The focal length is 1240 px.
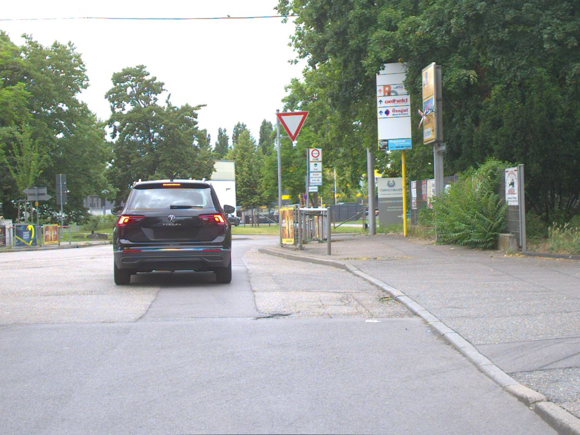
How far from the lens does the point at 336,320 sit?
13.6 metres

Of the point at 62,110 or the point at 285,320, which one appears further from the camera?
the point at 62,110

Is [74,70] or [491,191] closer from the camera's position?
[491,191]

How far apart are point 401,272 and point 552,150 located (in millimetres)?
7691

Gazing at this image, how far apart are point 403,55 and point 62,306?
735 inches

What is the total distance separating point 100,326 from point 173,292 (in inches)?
166

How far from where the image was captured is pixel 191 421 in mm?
8157

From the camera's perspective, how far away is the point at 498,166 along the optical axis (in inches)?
988

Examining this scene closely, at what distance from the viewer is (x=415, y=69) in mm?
36085

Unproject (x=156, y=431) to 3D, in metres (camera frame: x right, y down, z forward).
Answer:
(-0.85, 1.35, 7.88)

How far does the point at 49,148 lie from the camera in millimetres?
70593

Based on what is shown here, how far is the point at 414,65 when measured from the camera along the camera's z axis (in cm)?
3608

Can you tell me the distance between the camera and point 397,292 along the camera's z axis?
56.6 ft

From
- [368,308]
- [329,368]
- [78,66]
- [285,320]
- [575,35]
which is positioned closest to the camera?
[329,368]

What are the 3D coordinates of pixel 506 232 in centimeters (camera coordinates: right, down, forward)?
(416, 29, 2400)

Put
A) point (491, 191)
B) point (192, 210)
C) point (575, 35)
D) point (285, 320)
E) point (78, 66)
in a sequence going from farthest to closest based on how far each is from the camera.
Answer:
point (78, 66), point (491, 191), point (575, 35), point (192, 210), point (285, 320)

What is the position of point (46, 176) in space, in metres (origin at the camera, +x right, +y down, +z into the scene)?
(-13.29, -2.21, 67.50)

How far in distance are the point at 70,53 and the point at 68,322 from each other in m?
61.6

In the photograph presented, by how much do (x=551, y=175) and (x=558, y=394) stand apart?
59.8 feet

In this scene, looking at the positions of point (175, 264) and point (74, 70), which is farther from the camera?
point (74, 70)

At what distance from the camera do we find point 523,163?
88.0ft

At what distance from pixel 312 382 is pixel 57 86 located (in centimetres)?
6316

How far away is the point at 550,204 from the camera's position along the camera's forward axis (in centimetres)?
2665
